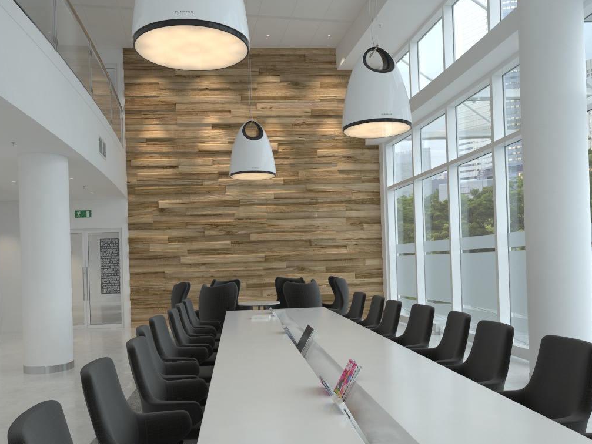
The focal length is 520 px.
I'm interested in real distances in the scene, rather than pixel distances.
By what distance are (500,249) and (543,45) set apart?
3245 millimetres

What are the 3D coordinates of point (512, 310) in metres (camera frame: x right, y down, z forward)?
(3.28, 1.34, 7.82)

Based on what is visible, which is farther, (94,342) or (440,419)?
(94,342)

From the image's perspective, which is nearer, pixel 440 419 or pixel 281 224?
pixel 440 419

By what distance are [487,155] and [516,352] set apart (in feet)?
10.7

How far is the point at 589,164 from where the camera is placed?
6.20 metres

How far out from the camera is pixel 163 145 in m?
12.7

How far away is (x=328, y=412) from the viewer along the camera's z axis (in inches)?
93.9

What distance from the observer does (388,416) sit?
7.61 ft

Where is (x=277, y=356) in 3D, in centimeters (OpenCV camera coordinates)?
(-14, 102, 386)

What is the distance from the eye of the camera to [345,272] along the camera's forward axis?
12772 millimetres

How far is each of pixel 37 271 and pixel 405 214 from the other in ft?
25.7

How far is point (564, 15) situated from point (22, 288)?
24.8ft

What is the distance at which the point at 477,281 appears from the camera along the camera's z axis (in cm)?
891

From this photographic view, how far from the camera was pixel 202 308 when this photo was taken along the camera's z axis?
8.38 m

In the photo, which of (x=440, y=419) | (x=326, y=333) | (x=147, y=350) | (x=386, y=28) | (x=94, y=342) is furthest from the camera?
(x=386, y=28)

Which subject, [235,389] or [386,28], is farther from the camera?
[386,28]

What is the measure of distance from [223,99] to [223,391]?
1085 centimetres

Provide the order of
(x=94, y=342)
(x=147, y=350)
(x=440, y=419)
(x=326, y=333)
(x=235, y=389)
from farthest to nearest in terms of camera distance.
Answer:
(x=94, y=342) → (x=326, y=333) → (x=147, y=350) → (x=235, y=389) → (x=440, y=419)

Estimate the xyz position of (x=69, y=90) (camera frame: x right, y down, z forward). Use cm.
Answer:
(-307, -178, 721)

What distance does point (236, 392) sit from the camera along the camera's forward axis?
9.27ft

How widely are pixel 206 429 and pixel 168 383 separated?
154cm

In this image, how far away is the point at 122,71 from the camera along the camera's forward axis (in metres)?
12.8
